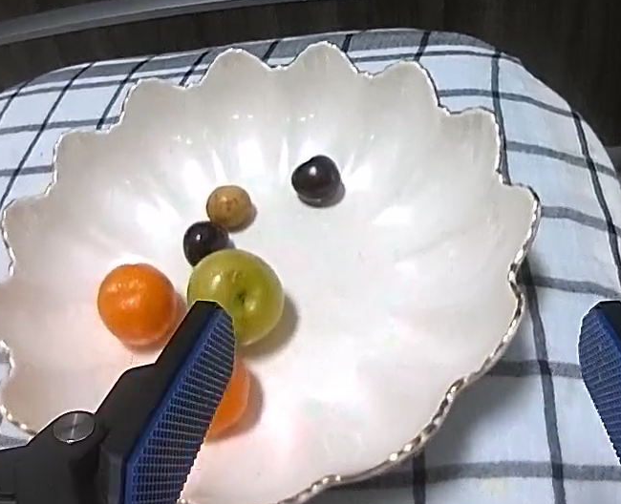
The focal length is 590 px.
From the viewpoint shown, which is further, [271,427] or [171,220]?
[171,220]

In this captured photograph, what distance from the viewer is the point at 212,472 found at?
258 mm

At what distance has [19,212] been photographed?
1.039ft

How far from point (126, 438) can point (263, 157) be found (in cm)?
30.9

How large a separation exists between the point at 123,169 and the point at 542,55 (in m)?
0.61

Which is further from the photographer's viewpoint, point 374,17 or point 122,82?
point 374,17

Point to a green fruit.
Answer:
(238,291)

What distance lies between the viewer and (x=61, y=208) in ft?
1.11

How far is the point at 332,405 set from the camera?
278 millimetres

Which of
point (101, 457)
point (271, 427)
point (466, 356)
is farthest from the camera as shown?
point (271, 427)

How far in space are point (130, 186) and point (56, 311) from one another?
0.10 meters

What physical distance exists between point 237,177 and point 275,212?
4.0 cm

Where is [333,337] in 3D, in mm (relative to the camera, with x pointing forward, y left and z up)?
(302, -11, -44)

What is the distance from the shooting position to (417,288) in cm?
30.7

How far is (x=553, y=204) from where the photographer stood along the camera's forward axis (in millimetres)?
327

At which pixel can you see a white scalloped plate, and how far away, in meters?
(400, 351), 0.287 meters

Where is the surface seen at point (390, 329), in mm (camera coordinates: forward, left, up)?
(299, -40, -40)

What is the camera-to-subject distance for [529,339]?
278mm

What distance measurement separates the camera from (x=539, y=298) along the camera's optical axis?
290 millimetres
